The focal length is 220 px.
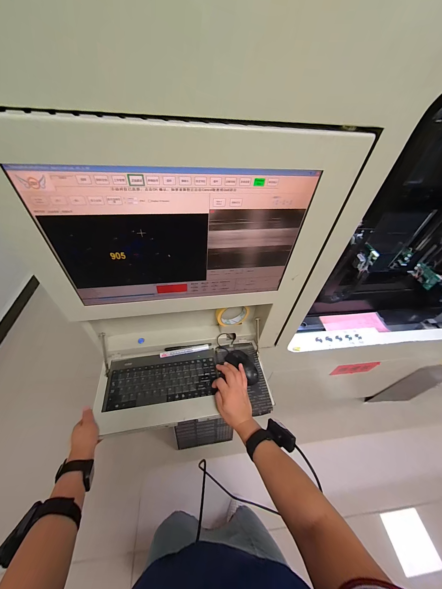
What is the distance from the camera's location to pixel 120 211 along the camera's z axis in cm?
31.2

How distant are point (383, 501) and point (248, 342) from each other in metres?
1.493

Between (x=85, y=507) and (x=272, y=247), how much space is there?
1261mm

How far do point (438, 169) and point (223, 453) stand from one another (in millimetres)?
1655

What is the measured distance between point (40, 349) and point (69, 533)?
1326 millimetres

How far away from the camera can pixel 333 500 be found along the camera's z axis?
1.461 m

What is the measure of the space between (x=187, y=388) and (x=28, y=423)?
4.199 ft

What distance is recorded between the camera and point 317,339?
0.794 m

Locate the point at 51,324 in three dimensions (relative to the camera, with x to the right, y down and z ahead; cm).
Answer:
(-106.0, 19.0, 136.4)

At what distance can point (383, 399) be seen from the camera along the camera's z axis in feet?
4.340

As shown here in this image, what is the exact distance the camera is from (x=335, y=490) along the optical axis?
147.2cm

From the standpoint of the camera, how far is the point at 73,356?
56.93 inches

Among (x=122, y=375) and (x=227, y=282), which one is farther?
(x=122, y=375)

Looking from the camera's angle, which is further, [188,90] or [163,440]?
[163,440]

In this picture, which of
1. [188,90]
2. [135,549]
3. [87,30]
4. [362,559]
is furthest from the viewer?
[135,549]

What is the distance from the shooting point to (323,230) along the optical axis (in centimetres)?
39.9

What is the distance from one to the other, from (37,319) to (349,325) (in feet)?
5.860

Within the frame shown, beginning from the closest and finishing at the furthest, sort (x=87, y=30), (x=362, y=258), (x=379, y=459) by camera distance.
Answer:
(x=87, y=30), (x=362, y=258), (x=379, y=459)

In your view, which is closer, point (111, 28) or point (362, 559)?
point (362, 559)

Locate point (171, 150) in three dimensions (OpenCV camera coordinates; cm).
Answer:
(-6.2, -18.1, 27.3)

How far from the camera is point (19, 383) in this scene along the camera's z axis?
1253 millimetres

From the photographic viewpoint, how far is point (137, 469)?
104.5 centimetres

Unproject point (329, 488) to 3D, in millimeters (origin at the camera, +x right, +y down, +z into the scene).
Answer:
(740, 1324, 1485)
